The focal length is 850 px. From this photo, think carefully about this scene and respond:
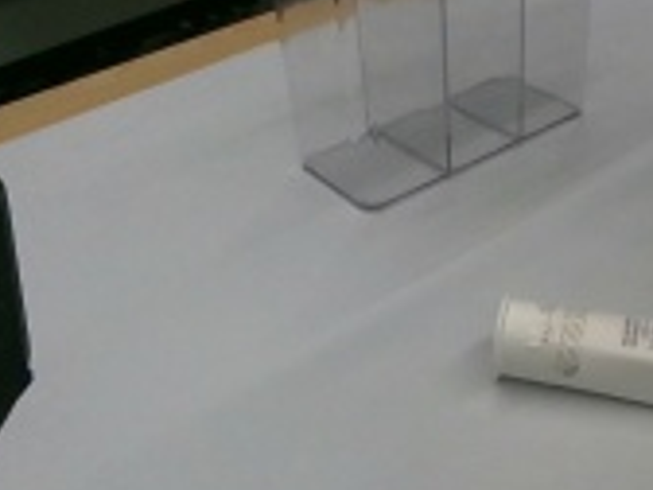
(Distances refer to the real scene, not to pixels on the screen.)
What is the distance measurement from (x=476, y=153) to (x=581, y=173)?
4.6 centimetres

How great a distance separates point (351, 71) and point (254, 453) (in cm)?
15.1

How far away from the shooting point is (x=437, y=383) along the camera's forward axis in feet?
0.886

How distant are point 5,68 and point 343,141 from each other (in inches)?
67.02

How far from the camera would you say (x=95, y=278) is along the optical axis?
1.130ft

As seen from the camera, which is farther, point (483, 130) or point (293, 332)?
point (483, 130)

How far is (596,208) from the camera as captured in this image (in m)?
0.338

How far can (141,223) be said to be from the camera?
14.72 inches

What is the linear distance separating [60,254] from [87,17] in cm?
154.1

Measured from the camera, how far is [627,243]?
0.317 m

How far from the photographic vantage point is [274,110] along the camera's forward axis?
0.450m

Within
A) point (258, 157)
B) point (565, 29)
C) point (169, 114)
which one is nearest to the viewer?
point (565, 29)

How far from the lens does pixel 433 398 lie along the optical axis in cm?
26.5

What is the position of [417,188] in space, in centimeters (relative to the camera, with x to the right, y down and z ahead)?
(3.9, -2.4, 36.2)

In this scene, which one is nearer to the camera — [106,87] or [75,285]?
[75,285]

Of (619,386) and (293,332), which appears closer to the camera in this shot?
(619,386)

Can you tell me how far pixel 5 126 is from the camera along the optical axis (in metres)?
0.519

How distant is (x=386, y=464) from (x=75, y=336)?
0.134m

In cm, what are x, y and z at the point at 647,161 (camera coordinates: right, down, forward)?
(13.8, -3.6, 36.2)

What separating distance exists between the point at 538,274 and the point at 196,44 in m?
0.358

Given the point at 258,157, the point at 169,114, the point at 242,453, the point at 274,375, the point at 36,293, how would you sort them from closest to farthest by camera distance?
the point at 242,453 → the point at 274,375 → the point at 36,293 → the point at 258,157 → the point at 169,114

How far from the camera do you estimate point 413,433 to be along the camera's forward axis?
0.254 meters

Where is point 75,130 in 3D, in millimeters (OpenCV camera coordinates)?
(-137, -62, 461)
